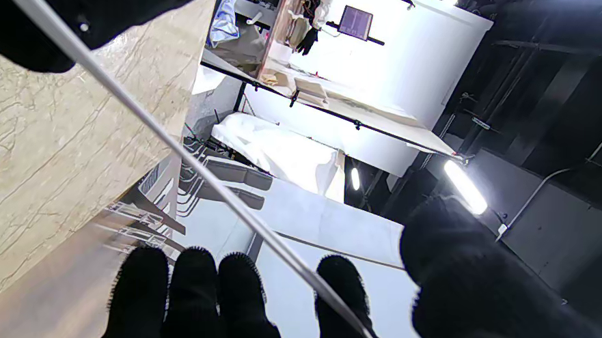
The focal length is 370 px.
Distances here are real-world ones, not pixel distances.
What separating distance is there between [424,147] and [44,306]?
76.21 inches

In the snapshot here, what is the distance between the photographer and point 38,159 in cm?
41.3

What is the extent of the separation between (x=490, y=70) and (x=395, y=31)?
1.238 meters

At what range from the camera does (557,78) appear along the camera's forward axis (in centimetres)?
368.0

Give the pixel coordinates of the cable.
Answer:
(175, 147)

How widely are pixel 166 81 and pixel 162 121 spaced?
103mm

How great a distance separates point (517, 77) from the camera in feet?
14.066

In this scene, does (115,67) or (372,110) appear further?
(372,110)

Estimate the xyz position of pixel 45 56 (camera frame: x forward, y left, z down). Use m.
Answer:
(0.063, 0.046, -0.020)

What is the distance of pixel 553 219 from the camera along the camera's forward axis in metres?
2.933

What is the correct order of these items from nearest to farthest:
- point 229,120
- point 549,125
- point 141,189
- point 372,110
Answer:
1. point 141,189
2. point 372,110
3. point 549,125
4. point 229,120

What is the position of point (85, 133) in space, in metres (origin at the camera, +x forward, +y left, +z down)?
(0.499, 0.305, -0.051)

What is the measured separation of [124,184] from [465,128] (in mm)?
4833

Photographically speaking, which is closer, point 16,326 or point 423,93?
point 16,326

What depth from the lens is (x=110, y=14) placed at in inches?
2.71

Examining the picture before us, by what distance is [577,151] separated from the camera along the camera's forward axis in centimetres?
350.4

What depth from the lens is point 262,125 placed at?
5243 mm

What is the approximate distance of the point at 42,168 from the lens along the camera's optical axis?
42.4cm
